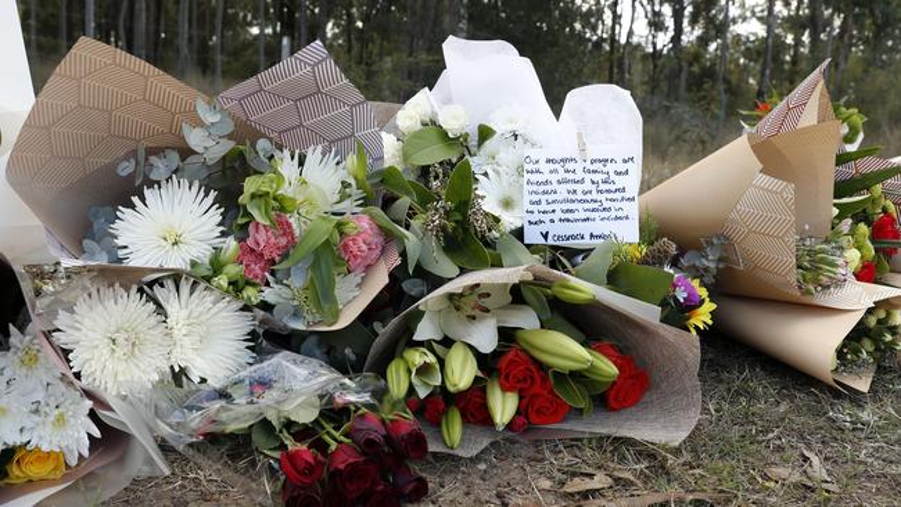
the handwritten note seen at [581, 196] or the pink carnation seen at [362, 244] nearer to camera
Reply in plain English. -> It's the pink carnation.
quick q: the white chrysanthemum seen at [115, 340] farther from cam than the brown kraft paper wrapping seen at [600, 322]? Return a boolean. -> False
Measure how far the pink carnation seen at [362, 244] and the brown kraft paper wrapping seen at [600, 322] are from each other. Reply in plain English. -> Approximately 1.0 ft.
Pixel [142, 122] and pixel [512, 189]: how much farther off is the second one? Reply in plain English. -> It's 0.6 ft deeper.
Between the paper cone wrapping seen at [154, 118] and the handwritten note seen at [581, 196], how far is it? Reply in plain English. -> Estimated: 1.7 ft.
